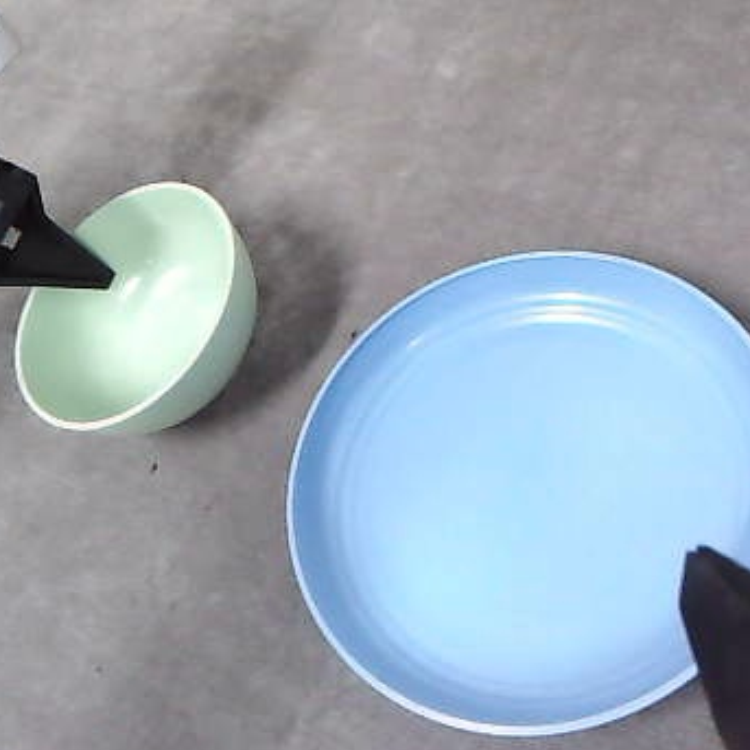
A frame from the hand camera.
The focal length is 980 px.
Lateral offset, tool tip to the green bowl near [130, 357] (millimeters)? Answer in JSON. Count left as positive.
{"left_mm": 100}
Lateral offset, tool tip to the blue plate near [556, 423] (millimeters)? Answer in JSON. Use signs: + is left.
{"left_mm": -98}
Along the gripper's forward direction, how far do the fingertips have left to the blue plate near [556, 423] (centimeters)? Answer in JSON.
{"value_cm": 26}
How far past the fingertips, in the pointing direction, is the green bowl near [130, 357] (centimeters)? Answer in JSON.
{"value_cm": 38}
